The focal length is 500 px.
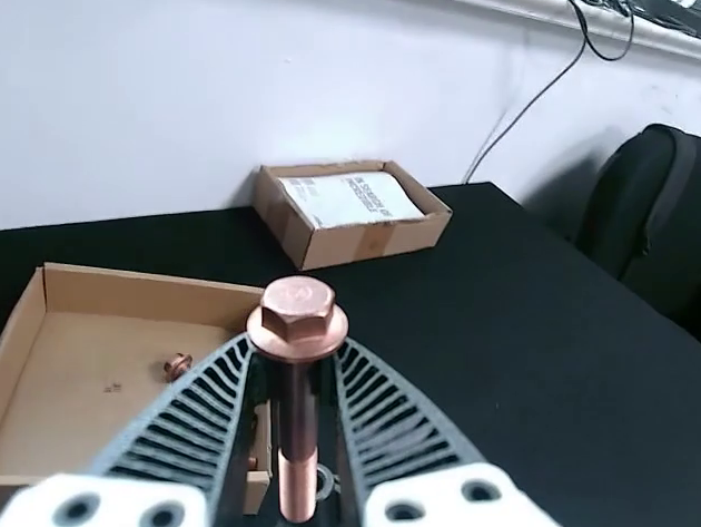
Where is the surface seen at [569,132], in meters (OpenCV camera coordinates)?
(0.388, -0.233, 0.908)

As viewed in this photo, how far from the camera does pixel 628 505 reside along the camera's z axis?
1.277 ft

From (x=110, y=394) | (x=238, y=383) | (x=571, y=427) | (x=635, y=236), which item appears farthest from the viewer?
(x=635, y=236)

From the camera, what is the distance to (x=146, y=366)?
13.43 inches

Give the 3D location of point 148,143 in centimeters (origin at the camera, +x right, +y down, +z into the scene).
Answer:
(-17.0, -10.1, 42.2)

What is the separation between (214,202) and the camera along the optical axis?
0.501 metres

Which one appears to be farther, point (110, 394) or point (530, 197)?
point (530, 197)

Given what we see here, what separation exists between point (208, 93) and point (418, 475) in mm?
406

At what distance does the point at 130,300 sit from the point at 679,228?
3.516 feet

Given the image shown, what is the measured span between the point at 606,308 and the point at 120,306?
1.767 feet

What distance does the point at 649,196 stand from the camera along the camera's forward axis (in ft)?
3.066

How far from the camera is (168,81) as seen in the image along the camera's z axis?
39.8 cm

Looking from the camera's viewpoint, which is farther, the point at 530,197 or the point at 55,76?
the point at 530,197

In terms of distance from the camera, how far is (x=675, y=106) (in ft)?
3.845

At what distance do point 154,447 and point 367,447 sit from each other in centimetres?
3.7

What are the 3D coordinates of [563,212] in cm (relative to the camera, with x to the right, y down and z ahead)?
(47.3, -11.4, 113.5)

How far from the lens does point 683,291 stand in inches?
45.81

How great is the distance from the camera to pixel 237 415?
0.098m

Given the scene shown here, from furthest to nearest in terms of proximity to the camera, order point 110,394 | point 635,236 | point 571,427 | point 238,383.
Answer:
point 635,236 → point 571,427 → point 110,394 → point 238,383

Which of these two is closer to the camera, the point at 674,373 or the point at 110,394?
the point at 110,394

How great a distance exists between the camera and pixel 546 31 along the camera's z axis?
0.673m

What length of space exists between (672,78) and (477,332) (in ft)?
2.941

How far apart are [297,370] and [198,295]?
0.862 feet
